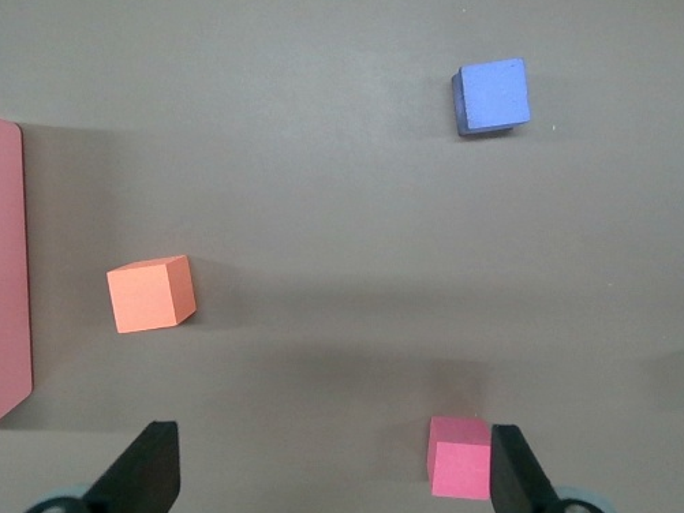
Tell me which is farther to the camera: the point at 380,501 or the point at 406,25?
the point at 380,501

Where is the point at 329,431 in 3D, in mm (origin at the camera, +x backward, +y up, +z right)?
(-598, -195, -13)

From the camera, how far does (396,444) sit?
1.955 ft

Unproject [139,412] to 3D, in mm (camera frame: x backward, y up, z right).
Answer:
(-609, -174, -225)

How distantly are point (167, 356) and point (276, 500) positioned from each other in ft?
0.672

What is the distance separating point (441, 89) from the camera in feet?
1.761

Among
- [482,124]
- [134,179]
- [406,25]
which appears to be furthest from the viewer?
[134,179]

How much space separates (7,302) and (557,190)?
581mm

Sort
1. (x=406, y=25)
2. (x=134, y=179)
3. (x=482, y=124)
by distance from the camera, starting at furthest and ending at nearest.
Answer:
(x=134, y=179) > (x=406, y=25) > (x=482, y=124)

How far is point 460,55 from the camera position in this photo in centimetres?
53.0

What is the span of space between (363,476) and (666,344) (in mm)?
366

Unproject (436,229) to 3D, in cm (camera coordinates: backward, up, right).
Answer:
(-55.8, 2.9, 10.0)

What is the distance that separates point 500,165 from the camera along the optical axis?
54.4cm

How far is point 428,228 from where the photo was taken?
559 mm

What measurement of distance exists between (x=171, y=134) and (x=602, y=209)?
1.519 feet

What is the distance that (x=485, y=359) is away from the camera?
576mm

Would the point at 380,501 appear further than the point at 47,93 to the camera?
Yes

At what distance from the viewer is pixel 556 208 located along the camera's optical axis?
0.547m

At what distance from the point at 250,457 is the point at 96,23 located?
495 millimetres

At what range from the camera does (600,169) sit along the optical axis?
0.538m

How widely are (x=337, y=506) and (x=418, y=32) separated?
528 mm

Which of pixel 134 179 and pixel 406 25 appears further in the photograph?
pixel 134 179

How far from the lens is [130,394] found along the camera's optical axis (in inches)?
23.87
